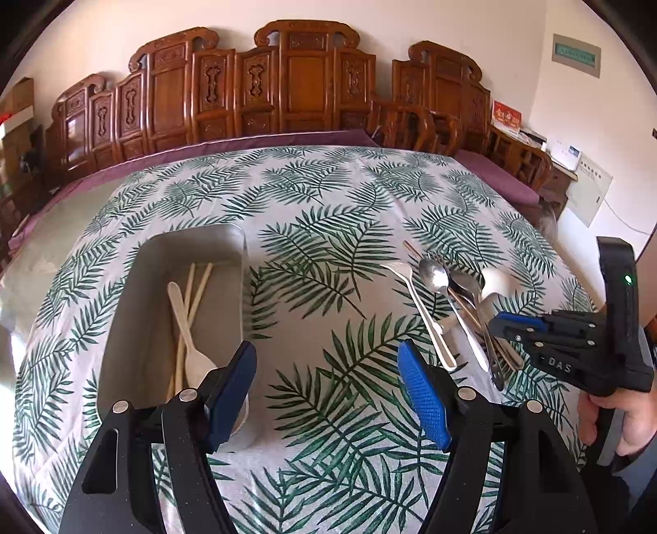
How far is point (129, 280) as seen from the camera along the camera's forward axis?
186 mm

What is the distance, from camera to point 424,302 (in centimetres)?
26.3

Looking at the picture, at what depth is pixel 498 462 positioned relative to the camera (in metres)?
0.138

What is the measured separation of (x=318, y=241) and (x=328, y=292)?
0.273 feet

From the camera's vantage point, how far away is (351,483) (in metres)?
0.139

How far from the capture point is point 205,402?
0.237ft

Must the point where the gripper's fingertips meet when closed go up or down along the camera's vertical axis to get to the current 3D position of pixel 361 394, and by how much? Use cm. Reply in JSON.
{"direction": "down", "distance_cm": 5.9}

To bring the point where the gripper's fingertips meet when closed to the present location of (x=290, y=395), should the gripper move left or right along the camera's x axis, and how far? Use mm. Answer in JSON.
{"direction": "left", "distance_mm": 30}

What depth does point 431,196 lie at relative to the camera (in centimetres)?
44.4

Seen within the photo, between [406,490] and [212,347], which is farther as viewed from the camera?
[212,347]

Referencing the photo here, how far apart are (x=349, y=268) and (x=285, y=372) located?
14.1 cm

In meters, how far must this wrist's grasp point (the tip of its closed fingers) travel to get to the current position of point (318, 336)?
0.098

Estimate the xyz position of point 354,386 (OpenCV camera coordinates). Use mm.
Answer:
(22, 88, 195)

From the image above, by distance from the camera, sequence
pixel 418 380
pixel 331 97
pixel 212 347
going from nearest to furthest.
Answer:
pixel 418 380
pixel 212 347
pixel 331 97

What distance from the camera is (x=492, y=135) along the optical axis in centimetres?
114.5

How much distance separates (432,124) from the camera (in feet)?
2.156

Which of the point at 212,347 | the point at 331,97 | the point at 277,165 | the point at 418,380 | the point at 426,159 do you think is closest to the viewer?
the point at 418,380

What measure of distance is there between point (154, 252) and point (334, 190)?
305mm

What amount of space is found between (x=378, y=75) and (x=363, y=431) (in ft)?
4.832

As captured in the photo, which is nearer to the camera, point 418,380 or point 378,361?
point 418,380

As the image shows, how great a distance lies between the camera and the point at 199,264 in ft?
0.884

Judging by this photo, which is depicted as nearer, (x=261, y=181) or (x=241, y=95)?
(x=261, y=181)

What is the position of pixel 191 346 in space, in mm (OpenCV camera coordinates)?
(-116, 56, 186)

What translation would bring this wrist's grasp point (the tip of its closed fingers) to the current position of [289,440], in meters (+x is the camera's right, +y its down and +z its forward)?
(-0.029, 0.085, 0.030)

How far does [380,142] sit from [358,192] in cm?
77.2

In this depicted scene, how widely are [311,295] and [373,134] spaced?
3.547ft

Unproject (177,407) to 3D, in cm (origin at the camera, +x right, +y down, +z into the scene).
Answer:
(-5.1, 4.3, 6.7)
